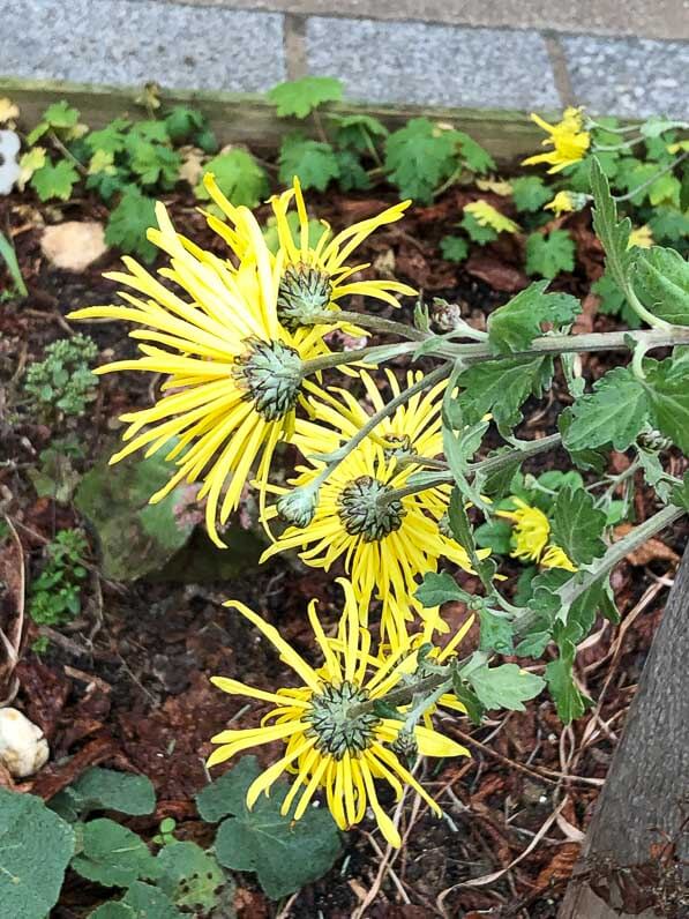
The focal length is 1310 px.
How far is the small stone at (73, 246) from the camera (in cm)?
78.4
